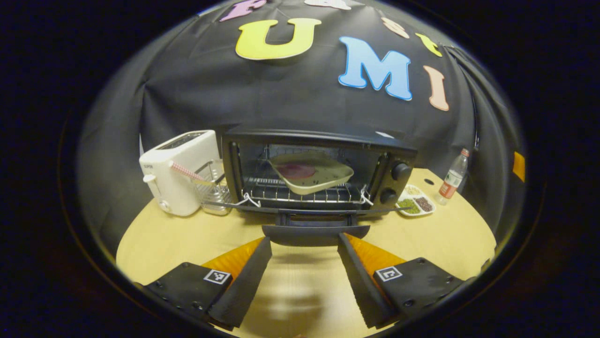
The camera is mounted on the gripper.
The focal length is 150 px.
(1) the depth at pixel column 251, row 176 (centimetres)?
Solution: 33.0 cm
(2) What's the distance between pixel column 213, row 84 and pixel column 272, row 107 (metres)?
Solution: 0.269 m
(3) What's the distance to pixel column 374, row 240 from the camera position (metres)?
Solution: 0.256 m
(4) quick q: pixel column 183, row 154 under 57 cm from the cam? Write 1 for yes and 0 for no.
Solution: 1
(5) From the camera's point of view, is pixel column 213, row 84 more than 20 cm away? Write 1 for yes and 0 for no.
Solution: 1
